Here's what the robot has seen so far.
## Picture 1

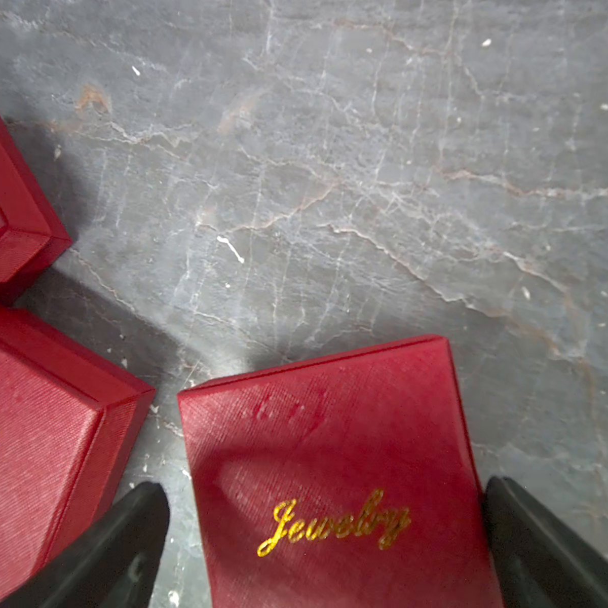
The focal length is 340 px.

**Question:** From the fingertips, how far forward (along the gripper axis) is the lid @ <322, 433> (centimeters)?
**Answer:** 0.8

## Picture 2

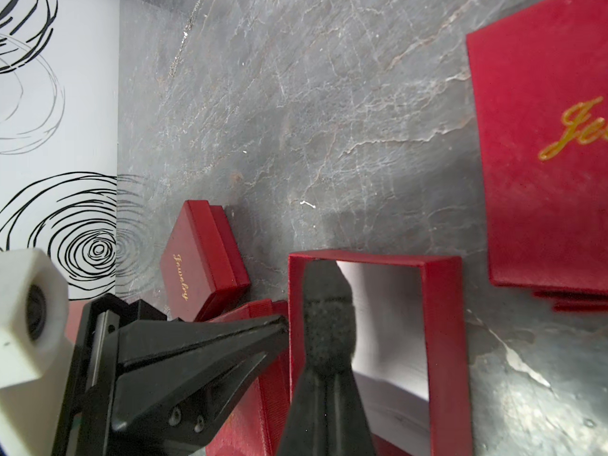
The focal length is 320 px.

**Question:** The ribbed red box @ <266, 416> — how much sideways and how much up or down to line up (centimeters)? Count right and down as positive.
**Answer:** [-3.3, 9.3]

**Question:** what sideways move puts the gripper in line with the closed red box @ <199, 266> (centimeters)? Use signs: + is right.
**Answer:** -9.9

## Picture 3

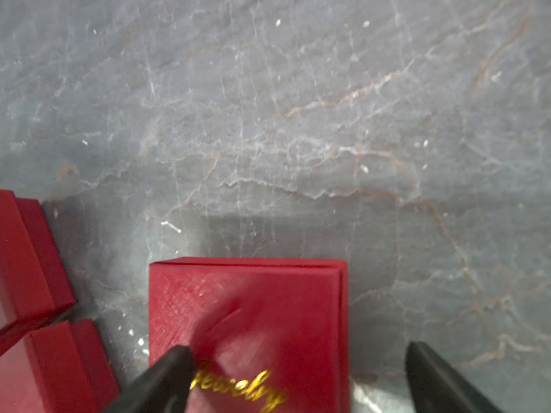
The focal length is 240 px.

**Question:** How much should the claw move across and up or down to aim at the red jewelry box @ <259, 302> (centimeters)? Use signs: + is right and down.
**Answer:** [-1.5, -2.2]

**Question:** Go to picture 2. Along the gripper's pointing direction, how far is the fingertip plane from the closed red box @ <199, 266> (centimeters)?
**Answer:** 13.3

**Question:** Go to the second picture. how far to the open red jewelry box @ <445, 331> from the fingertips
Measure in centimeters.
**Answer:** 5.2

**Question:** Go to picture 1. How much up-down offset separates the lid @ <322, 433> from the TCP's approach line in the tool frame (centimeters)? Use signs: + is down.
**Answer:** -1.5

